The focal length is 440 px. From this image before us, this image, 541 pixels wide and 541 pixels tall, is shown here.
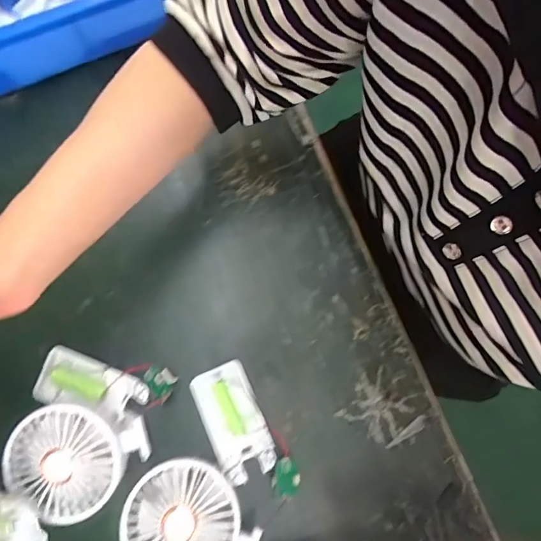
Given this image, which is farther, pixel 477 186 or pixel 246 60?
pixel 246 60

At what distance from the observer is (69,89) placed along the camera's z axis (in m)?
0.468

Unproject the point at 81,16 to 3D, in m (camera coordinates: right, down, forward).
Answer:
(-0.175, -0.236, 0.404)

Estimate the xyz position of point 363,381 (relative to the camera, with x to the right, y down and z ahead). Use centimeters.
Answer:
(8.4, 10.1, 39.6)

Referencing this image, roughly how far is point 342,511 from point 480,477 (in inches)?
10.77

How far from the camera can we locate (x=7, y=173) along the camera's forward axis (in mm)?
466

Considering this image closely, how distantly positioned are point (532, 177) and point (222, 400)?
0.920ft

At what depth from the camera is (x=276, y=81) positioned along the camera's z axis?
0.310 m

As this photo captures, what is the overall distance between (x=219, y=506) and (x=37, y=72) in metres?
0.449

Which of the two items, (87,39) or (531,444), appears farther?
(531,444)

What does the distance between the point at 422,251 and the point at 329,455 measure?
0.649ft

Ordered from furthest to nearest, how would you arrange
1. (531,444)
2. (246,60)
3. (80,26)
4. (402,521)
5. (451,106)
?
(531,444)
(80,26)
(402,521)
(246,60)
(451,106)

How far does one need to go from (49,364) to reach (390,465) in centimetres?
30.9

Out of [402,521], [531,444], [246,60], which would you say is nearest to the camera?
[246,60]

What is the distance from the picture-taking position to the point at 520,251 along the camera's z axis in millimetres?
255

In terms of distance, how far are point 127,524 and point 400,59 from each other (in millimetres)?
365

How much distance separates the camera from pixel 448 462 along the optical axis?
38.0cm

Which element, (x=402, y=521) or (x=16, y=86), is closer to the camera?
(x=402, y=521)

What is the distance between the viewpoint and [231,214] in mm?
431

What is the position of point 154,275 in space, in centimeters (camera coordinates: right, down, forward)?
(-11.0, 0.5, 41.2)

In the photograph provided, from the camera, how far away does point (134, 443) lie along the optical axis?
1.125 feet

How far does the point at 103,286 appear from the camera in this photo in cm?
40.6

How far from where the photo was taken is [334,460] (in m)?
0.379
